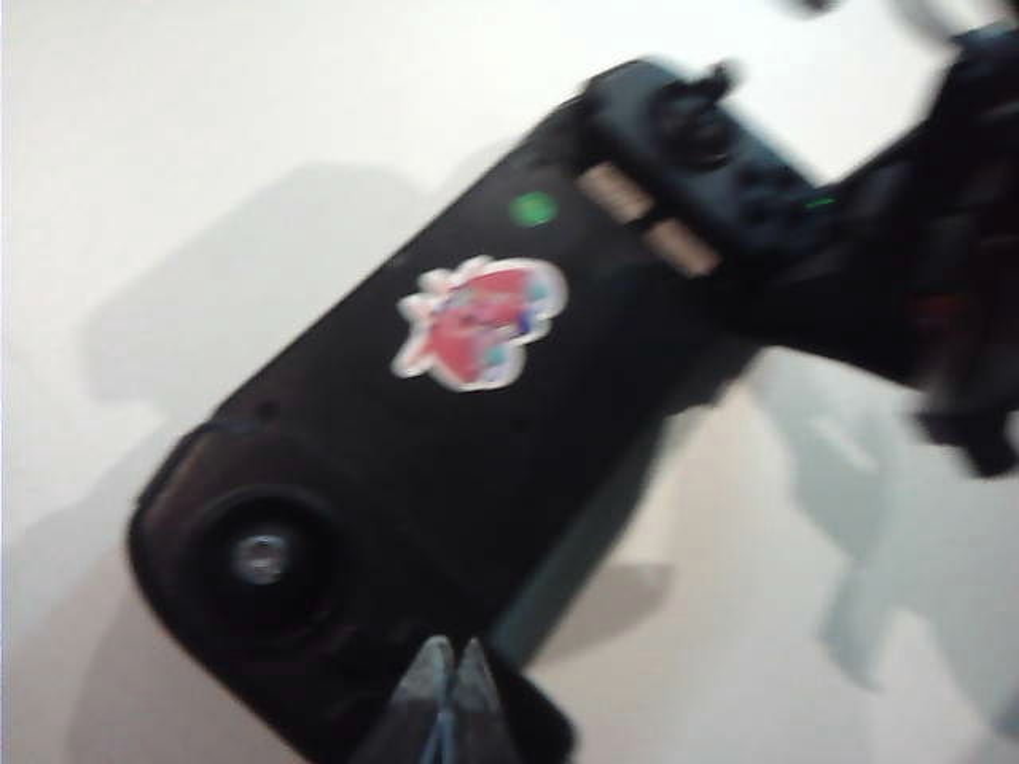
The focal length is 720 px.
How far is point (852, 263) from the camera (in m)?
0.191
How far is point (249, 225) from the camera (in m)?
0.198
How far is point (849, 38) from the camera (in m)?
0.310
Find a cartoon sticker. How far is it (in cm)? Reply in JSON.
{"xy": [475, 314], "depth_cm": 19.0}
